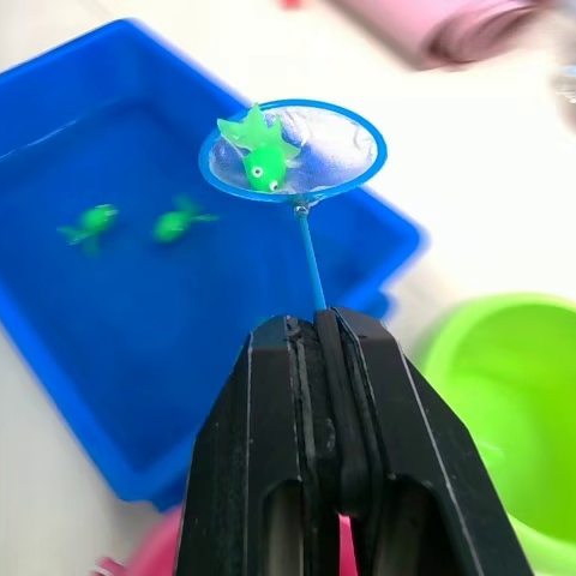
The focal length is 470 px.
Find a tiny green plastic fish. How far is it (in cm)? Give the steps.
Location: (96, 221)
Endpoints: (74, 244), (97, 206)
Apparent size = √((97 − 74)² + (244 − 206)²) = 44 px
True size ≈ 3.0 cm
Depth = focal length × true size ÷ apparent size = 470 × 3.0 ÷ 44 = 32.0 cm
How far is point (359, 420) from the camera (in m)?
0.064
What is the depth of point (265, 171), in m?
0.192
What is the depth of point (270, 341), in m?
0.075
